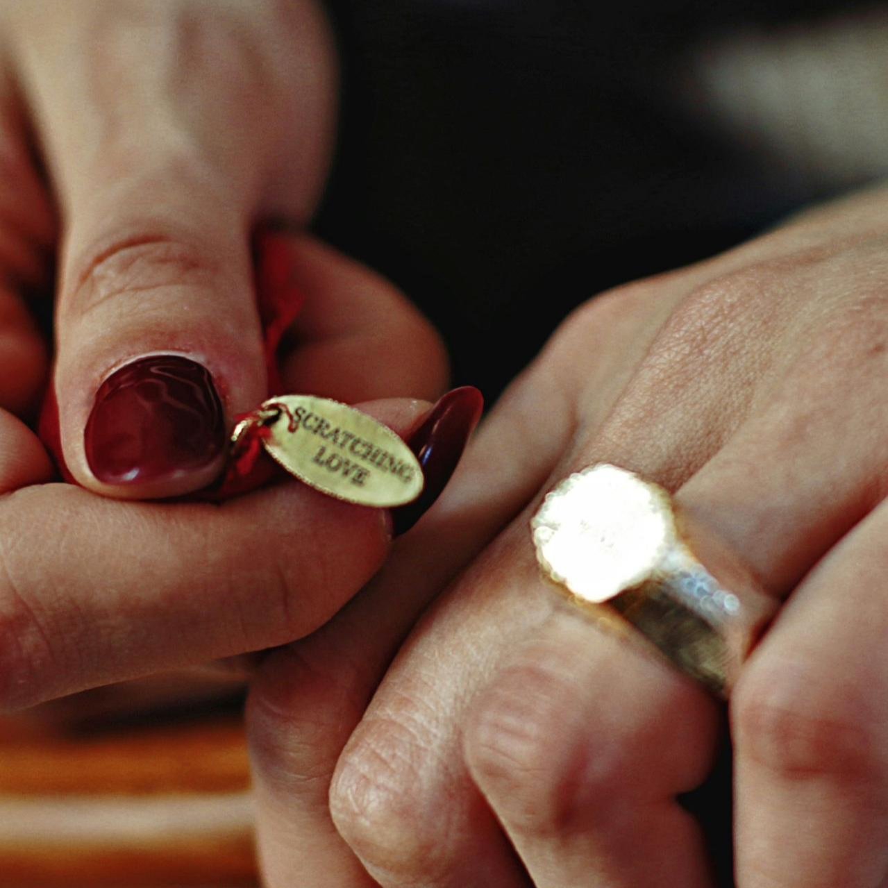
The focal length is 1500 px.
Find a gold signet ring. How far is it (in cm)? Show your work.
Pixel: (652, 572)
Edge pixels: (550, 492), (751, 648)
Size in the image = √((751 − 550)² + (648 − 492)²) = 254 px
Actual size ≈ 2.2 cm
Depth = focal length × actual size / size in the image = 1500 × 2.2 / 254 = 13.0 cm
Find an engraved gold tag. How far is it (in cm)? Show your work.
Pixel: (337, 449)
Edge pixels: (255, 412), (421, 489)
Size in the image = √((421 − 255)² + (489 − 412)²) = 183 px
Actual size ≈ 1.6 cm
Depth = focal length × actual size / size in the image = 1500 × 1.6 / 183 = 13.1 cm
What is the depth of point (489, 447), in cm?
16.7
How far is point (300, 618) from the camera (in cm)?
14.1
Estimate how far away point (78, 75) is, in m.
0.19
